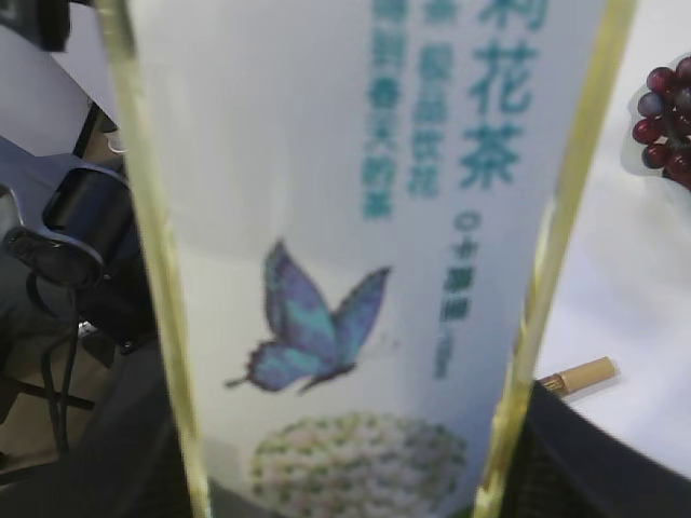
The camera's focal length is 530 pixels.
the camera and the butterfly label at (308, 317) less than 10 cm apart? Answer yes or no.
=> Yes
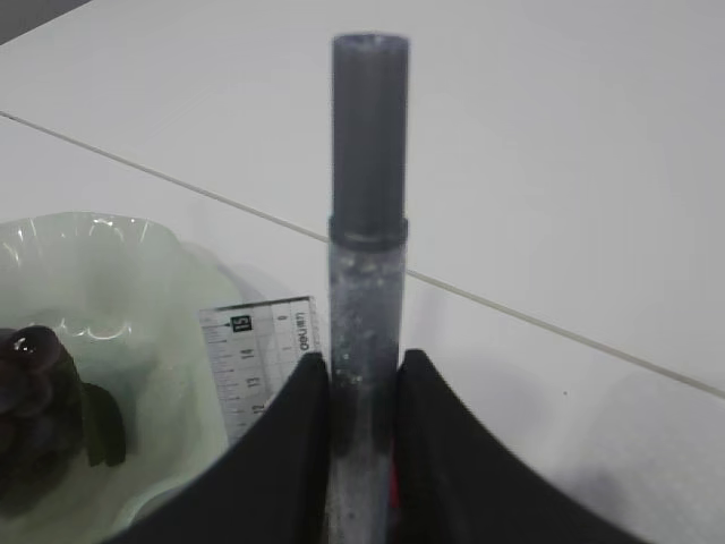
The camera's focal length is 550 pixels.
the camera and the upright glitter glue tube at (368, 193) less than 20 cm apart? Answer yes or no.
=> Yes
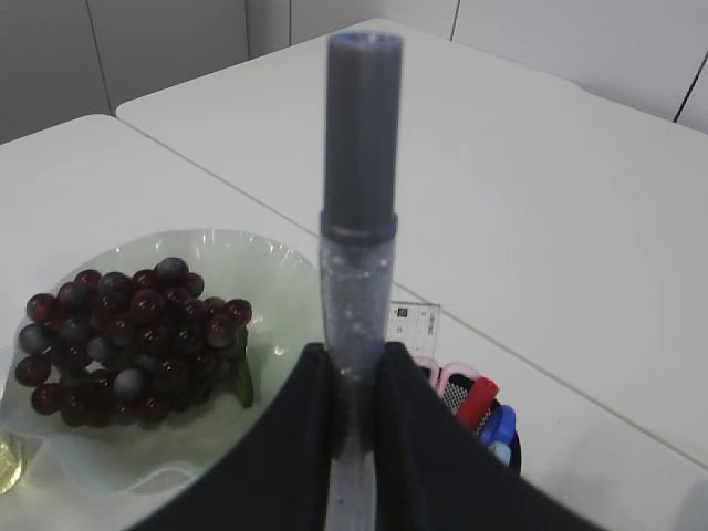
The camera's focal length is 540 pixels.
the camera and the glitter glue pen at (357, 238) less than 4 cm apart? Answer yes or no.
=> No
